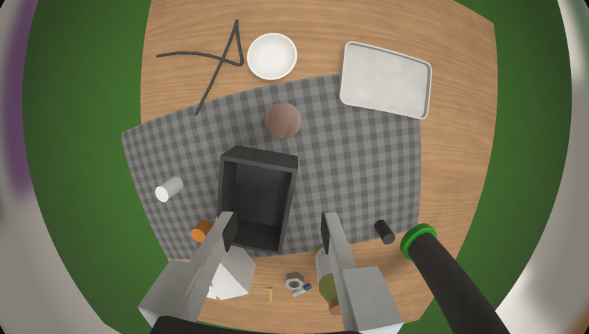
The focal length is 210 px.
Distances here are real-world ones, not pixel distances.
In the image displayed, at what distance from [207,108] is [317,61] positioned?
7.79 inches

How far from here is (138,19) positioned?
0.996m

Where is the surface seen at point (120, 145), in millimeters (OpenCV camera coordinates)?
(-1422, -179, 1276)

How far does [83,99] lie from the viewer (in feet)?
3.777

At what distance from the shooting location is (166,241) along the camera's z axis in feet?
1.323

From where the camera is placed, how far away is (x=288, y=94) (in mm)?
315

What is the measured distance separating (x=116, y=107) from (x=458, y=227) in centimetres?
210.3

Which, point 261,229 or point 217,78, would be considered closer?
point 217,78

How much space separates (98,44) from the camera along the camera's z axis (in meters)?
1.018

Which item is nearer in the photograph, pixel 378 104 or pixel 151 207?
pixel 378 104

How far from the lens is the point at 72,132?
1.238 metres

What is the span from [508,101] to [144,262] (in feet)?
12.785

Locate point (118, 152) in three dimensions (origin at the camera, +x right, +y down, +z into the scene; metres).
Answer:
(-1.467, -0.119, 1.294)

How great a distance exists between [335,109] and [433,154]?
8.39 inches

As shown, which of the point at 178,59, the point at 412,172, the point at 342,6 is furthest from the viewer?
the point at 412,172

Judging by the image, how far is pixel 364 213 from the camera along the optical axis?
14.64 inches

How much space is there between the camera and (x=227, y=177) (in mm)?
298
